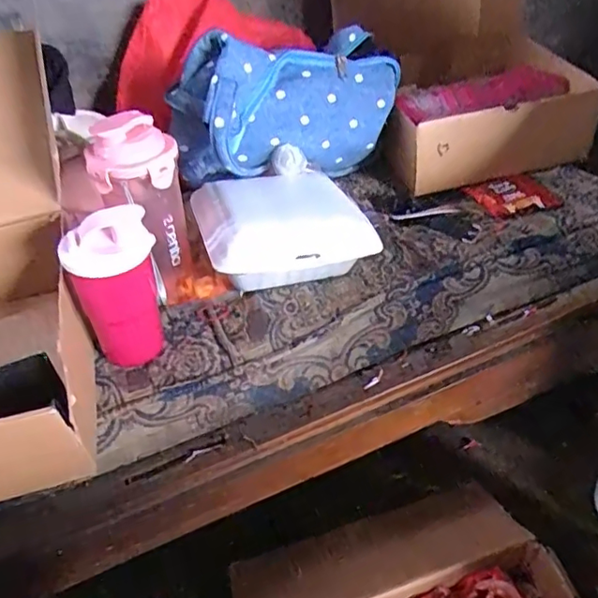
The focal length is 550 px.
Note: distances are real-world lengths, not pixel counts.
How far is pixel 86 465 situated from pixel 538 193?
60.6cm

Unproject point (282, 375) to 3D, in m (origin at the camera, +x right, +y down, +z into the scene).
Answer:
(-0.016, 0.077, 0.549)

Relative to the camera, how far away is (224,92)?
0.604 meters

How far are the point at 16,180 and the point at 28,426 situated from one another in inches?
22.59

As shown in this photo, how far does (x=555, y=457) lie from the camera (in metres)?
0.795

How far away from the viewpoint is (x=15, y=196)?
0.865 m

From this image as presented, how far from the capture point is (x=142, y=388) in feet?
1.716

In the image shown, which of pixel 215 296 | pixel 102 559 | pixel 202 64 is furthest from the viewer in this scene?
pixel 202 64

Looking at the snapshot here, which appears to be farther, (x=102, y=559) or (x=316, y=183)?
(x=316, y=183)

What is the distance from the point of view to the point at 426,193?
74.6 centimetres

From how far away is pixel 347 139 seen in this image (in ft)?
2.385

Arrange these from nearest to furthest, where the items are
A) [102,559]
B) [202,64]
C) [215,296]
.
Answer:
[102,559] → [215,296] → [202,64]

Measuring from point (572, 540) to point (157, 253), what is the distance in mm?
657

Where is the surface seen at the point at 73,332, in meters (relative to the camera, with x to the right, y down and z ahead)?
(-0.211, 0.031, 0.513)

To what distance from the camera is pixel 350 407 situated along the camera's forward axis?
1.818 ft

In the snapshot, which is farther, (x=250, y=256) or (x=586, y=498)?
(x=586, y=498)

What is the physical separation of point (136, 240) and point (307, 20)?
632mm

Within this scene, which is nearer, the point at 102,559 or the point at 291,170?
the point at 102,559

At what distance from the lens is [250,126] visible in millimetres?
662

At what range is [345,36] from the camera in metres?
0.735

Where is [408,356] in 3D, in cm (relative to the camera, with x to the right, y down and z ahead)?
(11.8, 6.2, 58.9)

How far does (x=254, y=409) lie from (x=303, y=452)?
0.069 meters

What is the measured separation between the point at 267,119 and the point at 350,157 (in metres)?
0.141
